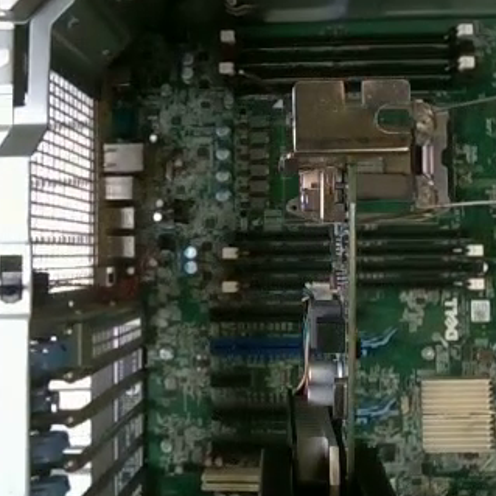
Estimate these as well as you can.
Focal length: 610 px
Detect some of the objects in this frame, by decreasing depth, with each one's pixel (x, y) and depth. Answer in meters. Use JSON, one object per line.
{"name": "black memory slot", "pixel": [350, 72], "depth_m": 0.389}
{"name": "blue expansion slot", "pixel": [274, 347], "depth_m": 0.386}
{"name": "black memory slot", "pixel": [319, 232], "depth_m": 0.385}
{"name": "black memory slot", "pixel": [249, 265], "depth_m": 0.385}
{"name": "black memory slot", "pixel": [375, 244], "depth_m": 0.385}
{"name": "black memory slot", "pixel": [387, 279], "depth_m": 0.383}

